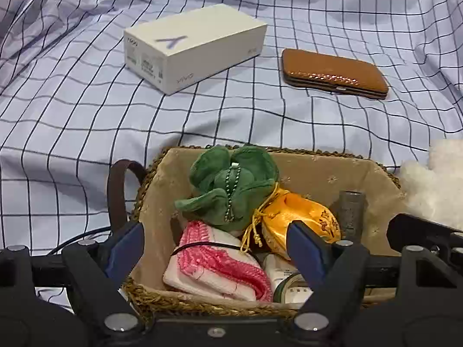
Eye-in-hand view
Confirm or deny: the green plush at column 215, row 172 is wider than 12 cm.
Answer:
no
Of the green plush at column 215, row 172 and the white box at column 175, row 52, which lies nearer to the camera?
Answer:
The green plush, it seems.
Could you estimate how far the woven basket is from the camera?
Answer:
About 32.1 cm from the camera.
